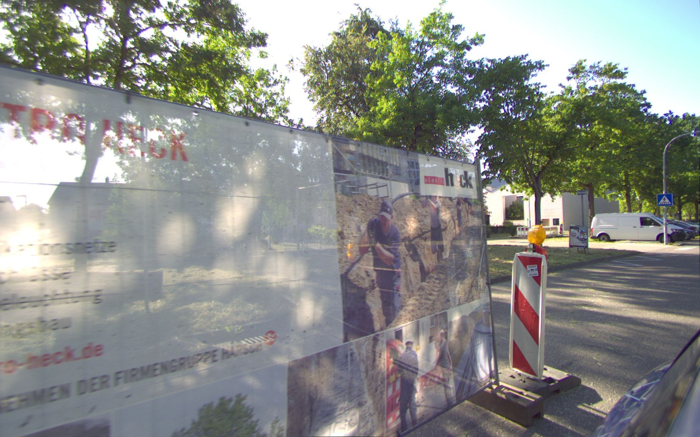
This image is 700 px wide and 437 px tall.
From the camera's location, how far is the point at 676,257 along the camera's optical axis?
13.9m

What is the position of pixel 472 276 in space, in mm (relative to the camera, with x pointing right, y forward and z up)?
(3190, 9070, -1507)

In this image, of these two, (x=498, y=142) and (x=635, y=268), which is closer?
(x=635, y=268)

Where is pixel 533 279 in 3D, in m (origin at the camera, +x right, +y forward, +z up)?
(4.82, 9.24, -1.61)

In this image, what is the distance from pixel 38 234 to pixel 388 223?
60.1 inches

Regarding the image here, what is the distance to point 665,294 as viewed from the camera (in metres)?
6.95

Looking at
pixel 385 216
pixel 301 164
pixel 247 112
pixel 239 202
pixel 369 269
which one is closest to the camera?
pixel 239 202

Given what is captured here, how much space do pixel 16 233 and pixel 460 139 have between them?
90.6ft

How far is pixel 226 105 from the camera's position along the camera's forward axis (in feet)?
4.59

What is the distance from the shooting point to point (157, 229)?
4.42ft

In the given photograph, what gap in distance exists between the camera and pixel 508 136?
52.5 feet

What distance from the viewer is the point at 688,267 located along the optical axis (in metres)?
10.7

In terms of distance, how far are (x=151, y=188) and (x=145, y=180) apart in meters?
0.12

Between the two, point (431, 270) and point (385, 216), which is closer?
point (385, 216)

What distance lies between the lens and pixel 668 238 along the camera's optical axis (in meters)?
23.4

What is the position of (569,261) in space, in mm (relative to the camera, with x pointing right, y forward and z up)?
(7611, 12289, -1536)

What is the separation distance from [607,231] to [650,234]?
246 centimetres

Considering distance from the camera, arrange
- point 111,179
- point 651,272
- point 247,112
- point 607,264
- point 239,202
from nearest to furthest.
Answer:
point 111,179 < point 239,202 < point 247,112 < point 651,272 < point 607,264

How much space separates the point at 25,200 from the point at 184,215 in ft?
1.54

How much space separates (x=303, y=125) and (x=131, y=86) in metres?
0.73

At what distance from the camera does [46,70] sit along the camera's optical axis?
1.17 metres

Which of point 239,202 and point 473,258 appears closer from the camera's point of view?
point 239,202

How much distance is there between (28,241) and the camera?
3.58 ft
